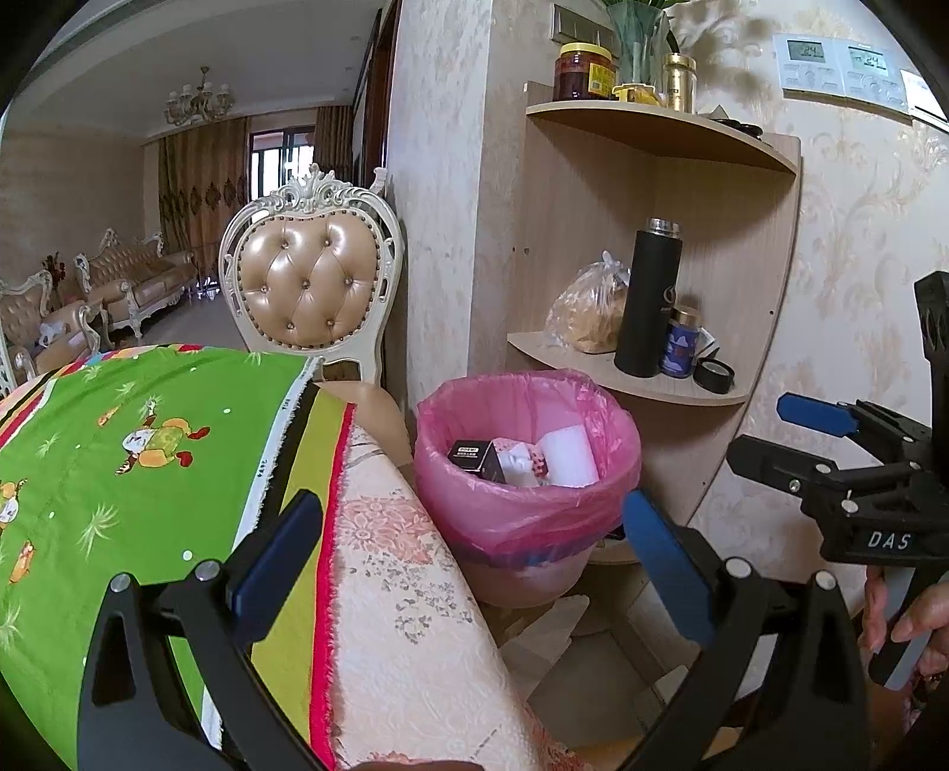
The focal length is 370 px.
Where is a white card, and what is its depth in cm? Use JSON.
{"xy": [573, 460], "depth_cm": 41.0}
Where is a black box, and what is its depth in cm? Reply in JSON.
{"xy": [475, 457], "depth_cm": 32.3}
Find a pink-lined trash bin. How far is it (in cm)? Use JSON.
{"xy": [528, 510], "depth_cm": 27.9}
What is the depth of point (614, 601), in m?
0.789
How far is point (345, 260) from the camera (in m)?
0.903
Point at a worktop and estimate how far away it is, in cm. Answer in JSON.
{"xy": [404, 599], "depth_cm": 20.9}
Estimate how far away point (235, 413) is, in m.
0.372
